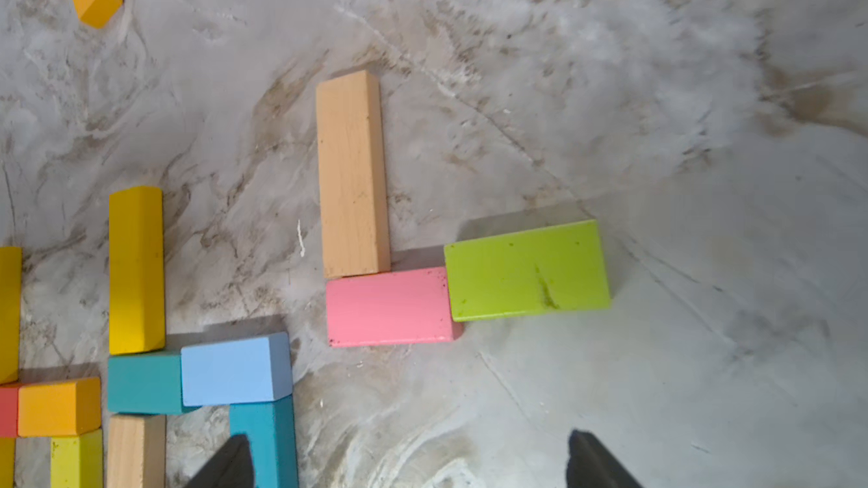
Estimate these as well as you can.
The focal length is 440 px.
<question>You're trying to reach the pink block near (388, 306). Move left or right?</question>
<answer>left</answer>
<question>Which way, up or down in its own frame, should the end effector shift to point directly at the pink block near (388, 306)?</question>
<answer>down</answer>
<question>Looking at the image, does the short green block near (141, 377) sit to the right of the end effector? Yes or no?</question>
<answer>No</answer>
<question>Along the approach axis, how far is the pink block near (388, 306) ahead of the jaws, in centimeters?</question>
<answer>8.9</answer>
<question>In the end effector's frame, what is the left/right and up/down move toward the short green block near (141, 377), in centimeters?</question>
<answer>15.1 left, 9.9 down</answer>
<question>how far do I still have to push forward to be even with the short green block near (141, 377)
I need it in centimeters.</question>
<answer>11.5</answer>
